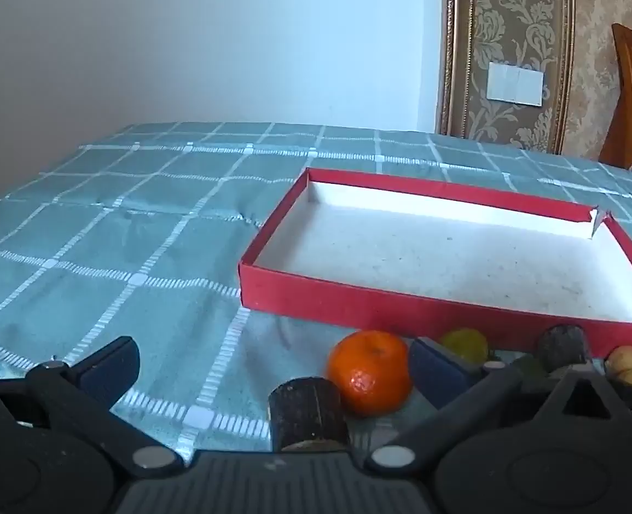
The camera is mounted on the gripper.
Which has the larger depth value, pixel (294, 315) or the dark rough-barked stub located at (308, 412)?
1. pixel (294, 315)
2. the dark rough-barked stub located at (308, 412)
1.
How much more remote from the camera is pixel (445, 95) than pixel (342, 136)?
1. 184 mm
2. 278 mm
1.
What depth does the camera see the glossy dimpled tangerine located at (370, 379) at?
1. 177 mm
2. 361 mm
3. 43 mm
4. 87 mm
1.
